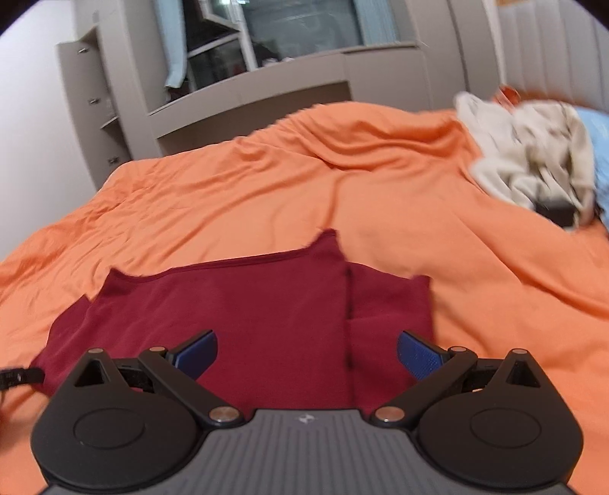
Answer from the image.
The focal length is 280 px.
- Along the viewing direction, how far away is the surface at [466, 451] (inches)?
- 1.6 inches
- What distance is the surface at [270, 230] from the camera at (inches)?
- 18.6 inches
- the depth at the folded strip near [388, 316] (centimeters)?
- 22.5 centimeters
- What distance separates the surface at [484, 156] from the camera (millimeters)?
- 443 millimeters
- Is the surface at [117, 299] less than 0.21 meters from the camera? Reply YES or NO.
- NO
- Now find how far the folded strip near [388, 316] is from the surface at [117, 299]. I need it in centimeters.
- 39.7 centimeters
